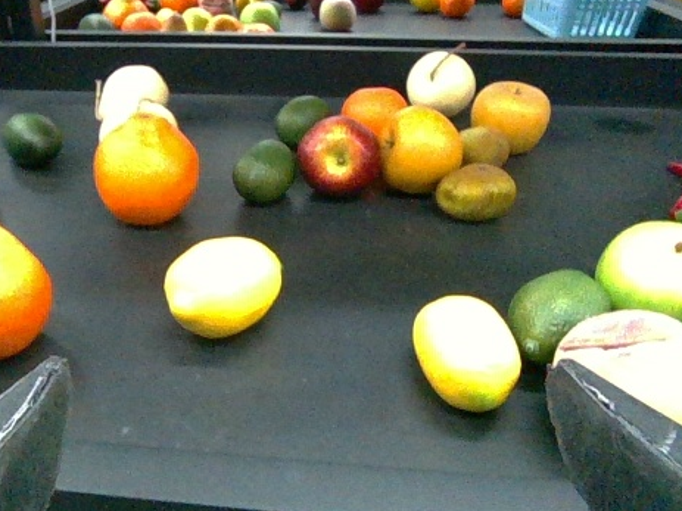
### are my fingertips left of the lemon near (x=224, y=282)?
no

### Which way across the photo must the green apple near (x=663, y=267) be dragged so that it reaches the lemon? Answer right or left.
left

